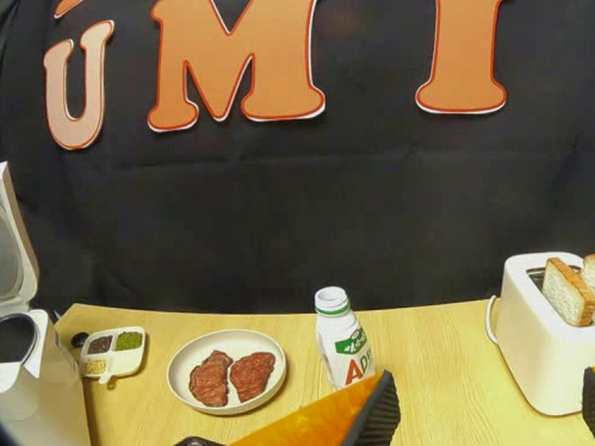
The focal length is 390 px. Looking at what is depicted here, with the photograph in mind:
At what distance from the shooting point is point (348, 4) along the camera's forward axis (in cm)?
54.1

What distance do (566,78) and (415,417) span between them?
25.66 inches

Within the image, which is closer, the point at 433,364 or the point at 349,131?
the point at 433,364

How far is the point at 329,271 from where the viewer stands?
0.73m

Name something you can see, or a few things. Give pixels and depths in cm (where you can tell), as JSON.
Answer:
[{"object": "small condiment dish", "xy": [112, 354]}, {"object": "small white bottle", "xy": [341, 345], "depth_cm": 38.7}, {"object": "white toaster", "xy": [552, 350], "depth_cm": 28.0}, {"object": "plate", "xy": [225, 372], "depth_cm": 55.6}]

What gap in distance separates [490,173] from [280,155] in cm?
37.2

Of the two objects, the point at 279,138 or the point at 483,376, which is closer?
the point at 483,376

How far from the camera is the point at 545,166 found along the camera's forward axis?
0.56 m

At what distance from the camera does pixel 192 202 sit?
75.0cm

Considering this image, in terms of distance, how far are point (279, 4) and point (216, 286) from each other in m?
0.62

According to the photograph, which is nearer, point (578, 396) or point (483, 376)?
point (578, 396)

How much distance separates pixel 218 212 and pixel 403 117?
1.314ft

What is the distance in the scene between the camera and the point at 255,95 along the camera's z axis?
2.089ft

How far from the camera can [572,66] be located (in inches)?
18.58

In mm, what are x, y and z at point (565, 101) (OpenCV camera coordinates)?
(438, -245, 500)

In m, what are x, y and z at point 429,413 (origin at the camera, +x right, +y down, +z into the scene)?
(0.135, 0.268, 0.399)

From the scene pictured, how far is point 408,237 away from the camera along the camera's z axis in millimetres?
671

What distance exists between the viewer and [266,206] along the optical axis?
713 mm
